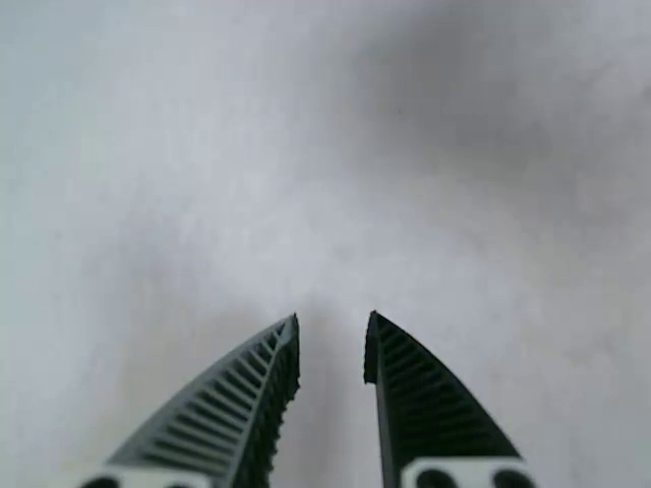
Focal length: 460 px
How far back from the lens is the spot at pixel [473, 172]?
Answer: about 15 centimetres
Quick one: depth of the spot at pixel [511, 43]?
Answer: about 16 centimetres
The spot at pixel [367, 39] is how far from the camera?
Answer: about 17 centimetres
